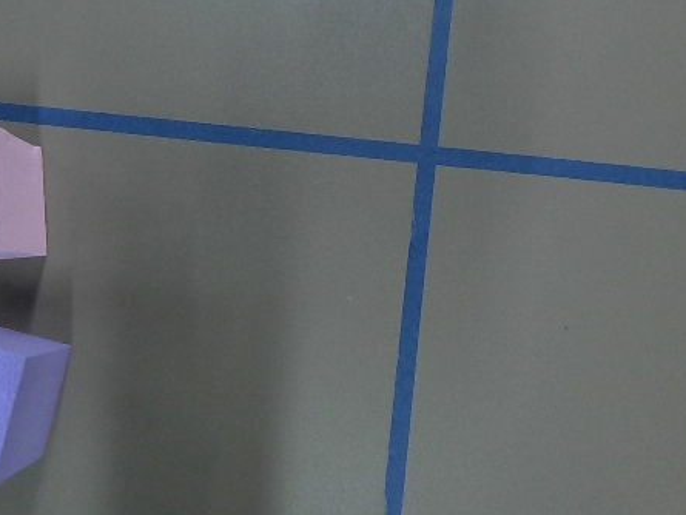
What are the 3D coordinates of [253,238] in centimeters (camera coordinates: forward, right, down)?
(38.4, -4.9, -1.1)

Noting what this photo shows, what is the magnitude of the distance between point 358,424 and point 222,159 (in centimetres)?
16.0

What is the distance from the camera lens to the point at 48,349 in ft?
1.165

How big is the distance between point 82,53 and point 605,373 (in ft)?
1.090

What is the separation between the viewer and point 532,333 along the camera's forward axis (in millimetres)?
386

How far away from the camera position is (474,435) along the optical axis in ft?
1.261

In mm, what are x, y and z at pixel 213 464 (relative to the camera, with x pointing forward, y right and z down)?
(382, -69, 110)

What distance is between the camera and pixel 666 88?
1.273 feet

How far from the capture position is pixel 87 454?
38.1 centimetres

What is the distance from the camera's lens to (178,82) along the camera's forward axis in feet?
1.260

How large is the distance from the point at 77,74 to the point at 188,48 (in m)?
0.063

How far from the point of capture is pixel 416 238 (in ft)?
1.263

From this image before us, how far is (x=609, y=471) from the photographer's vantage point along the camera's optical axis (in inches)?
15.17

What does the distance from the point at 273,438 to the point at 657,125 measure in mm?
266

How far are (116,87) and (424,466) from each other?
0.264m

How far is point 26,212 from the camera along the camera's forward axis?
0.359 m

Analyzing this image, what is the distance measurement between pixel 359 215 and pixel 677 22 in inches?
7.96

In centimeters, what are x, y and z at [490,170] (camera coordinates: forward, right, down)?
(38.6, 8.0, -4.7)
